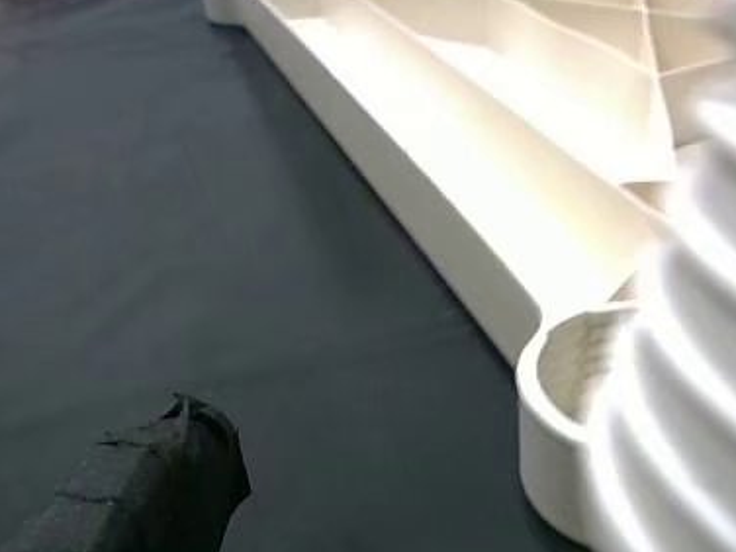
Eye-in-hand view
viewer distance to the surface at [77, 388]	0.25 m
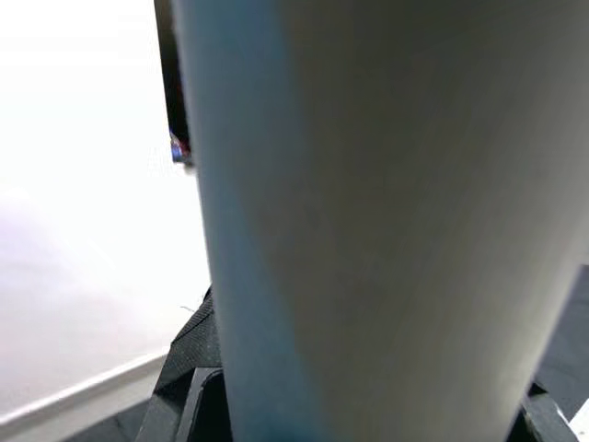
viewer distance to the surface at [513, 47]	0.04 m
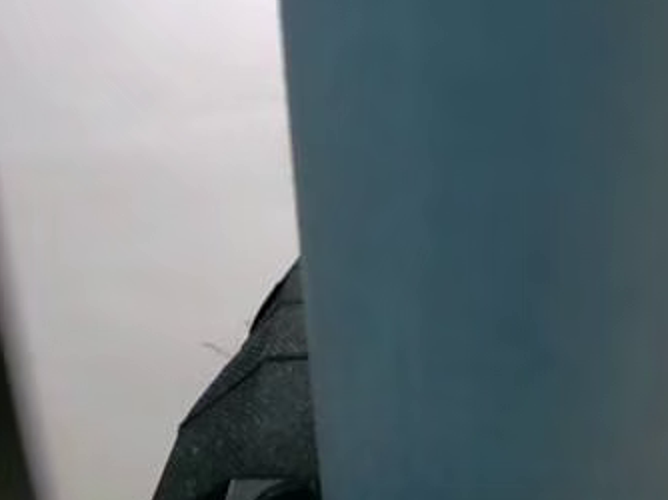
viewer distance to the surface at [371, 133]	0.05 m
